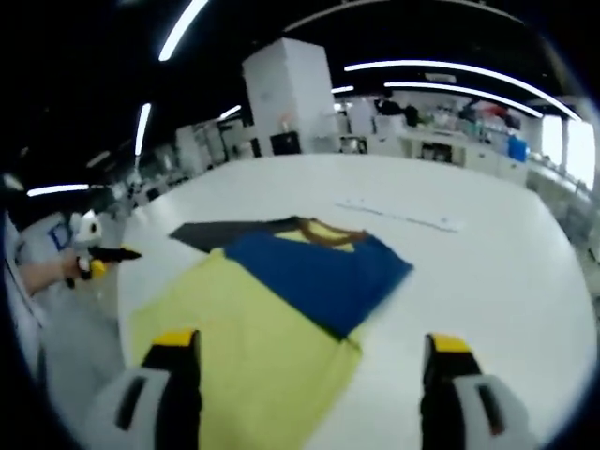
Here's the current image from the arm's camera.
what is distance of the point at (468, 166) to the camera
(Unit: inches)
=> 57.7 inches
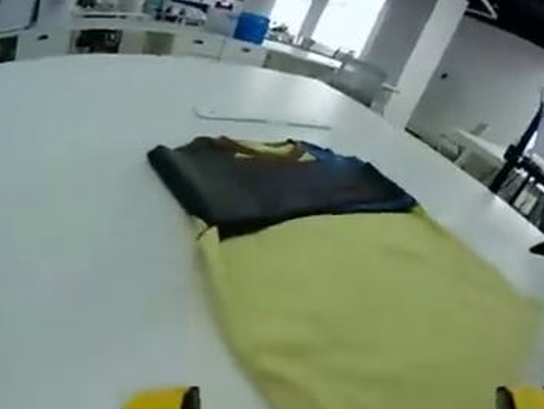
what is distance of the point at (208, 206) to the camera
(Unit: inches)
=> 10.9 inches
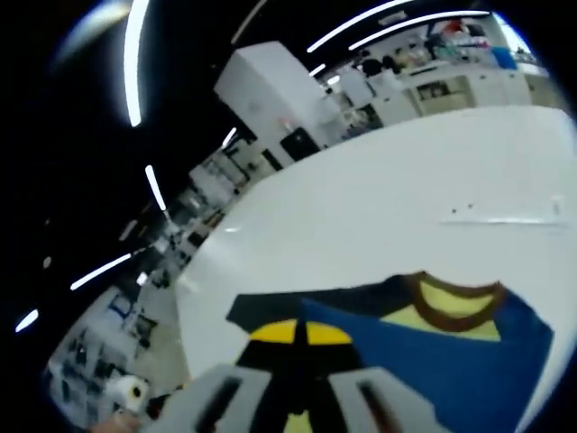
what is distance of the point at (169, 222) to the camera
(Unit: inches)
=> 203.8 inches
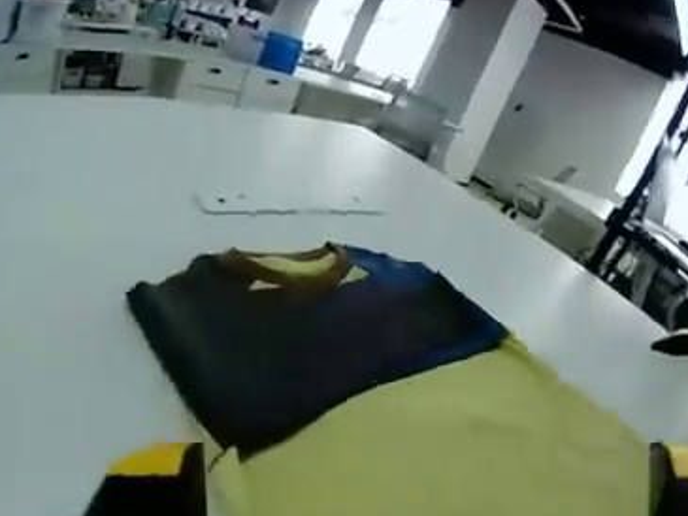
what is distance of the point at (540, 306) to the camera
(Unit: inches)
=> 20.1 inches
